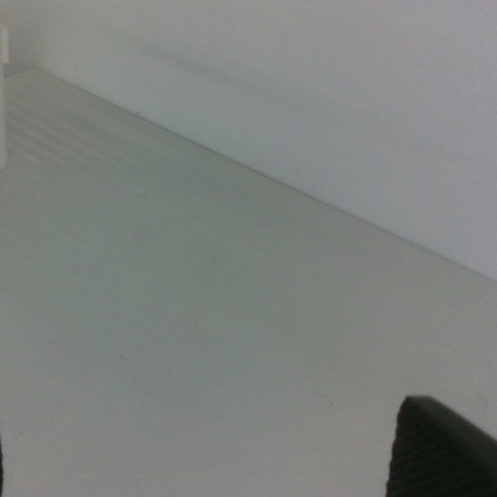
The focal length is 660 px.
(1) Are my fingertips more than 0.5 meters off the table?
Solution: no
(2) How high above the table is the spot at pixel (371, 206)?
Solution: roughly 0.019 meters
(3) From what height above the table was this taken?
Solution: roughly 0.334 meters
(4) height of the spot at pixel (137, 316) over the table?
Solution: roughly 0.000 meters
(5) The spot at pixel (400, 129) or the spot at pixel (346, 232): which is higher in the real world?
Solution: the spot at pixel (400, 129)
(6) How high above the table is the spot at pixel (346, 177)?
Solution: roughly 0.037 meters
